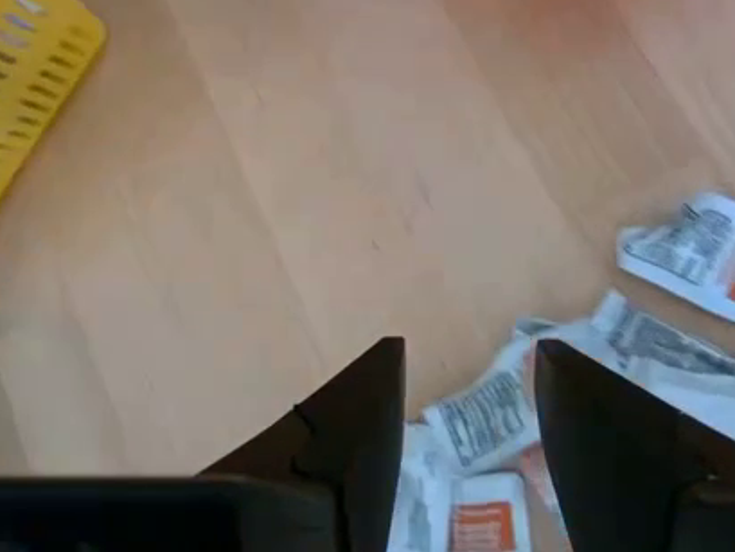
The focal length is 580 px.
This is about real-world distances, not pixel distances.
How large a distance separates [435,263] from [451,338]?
2.6cm

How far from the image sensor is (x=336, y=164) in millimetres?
212

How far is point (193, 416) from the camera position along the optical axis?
22.6cm

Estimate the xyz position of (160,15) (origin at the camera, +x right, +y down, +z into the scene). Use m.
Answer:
(-0.085, -0.108, 0.246)

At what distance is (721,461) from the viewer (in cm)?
5.9

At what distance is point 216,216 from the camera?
0.229 m

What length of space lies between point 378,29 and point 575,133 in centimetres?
8.2

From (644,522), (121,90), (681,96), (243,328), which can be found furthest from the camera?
(121,90)

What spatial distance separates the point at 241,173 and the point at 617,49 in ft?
0.460

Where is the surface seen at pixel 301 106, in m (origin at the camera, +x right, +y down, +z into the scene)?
(-0.024, -0.063, 0.219)

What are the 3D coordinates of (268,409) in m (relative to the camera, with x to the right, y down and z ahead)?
(-0.035, 0.048, 0.214)

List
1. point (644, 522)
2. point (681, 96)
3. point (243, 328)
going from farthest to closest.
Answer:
point (243, 328) > point (681, 96) > point (644, 522)

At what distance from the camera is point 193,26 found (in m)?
0.240

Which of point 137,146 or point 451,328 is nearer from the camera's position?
point 451,328

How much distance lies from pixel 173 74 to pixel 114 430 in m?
0.144

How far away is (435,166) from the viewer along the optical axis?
0.198 metres

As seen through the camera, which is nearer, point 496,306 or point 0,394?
point 496,306

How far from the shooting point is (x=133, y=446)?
0.234 m

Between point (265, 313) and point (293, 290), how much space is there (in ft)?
0.047

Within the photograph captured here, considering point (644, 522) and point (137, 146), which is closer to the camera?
point (644, 522)

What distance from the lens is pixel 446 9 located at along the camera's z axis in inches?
7.91

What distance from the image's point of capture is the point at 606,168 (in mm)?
177

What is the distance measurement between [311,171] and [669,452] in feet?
0.566
